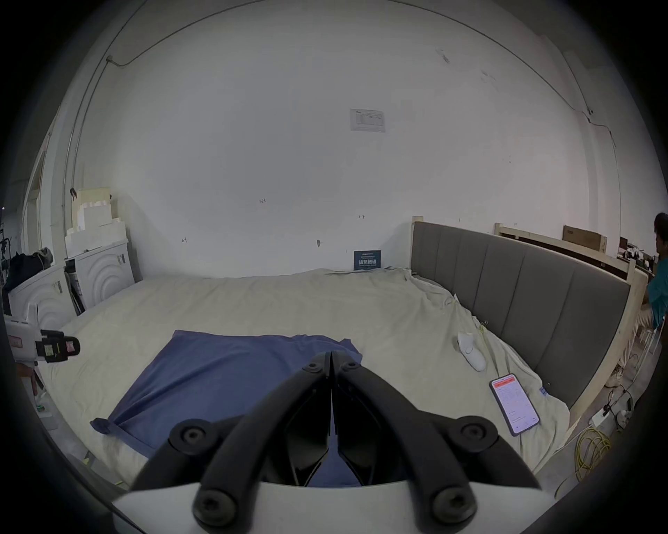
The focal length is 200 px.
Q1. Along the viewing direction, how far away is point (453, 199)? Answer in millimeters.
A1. Maybe 1192 mm.

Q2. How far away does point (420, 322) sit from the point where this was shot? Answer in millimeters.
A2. 604 mm or so.

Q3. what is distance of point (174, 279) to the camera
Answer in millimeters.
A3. Its depth is about 1097 mm.

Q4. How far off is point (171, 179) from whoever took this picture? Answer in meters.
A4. That's 1.020 m.

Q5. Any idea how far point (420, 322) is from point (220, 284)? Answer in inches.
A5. They're about 41.3 in apart.

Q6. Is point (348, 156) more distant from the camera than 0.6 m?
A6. Yep.

